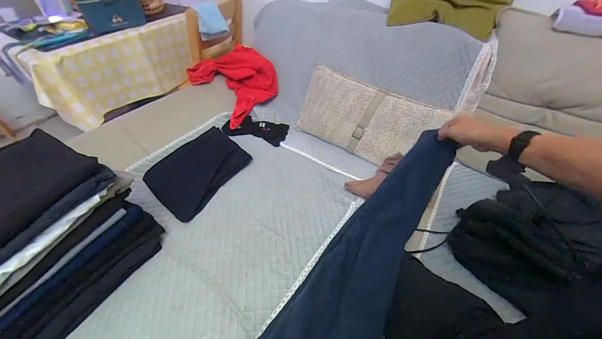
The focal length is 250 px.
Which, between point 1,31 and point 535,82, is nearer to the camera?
point 535,82

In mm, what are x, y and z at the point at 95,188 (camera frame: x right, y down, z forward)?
(-480, 45, 592)

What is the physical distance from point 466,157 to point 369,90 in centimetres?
46.2

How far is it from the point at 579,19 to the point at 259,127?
116.8 cm

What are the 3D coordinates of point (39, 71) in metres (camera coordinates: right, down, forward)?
(-1.129, -0.425, 1.096)

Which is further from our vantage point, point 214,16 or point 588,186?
point 214,16

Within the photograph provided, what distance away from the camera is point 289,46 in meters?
1.281

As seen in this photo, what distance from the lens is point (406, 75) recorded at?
1.046 metres

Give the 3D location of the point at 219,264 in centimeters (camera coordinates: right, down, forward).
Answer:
(-24.3, 28.3, 75.6)

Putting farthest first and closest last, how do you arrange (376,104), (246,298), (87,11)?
(87,11) → (376,104) → (246,298)

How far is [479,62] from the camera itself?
90.9cm

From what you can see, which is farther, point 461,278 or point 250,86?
point 250,86

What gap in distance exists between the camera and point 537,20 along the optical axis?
866 millimetres

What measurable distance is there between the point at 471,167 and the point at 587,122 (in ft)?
1.084

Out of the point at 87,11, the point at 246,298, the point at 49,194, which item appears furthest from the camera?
the point at 87,11

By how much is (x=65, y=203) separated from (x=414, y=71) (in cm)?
118.2

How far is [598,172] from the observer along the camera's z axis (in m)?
0.712

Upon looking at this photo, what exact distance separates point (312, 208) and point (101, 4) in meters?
1.424

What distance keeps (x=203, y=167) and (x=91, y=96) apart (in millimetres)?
808

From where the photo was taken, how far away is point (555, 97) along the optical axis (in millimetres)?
812

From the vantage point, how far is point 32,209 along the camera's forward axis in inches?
20.54

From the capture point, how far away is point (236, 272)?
72.3cm

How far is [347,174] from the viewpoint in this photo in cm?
100.2
